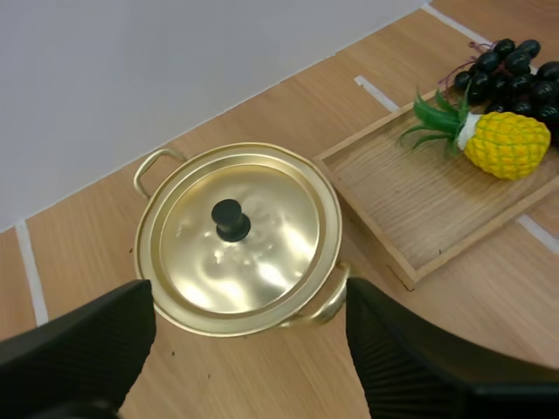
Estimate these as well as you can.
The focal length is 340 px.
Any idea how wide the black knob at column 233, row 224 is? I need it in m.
0.022
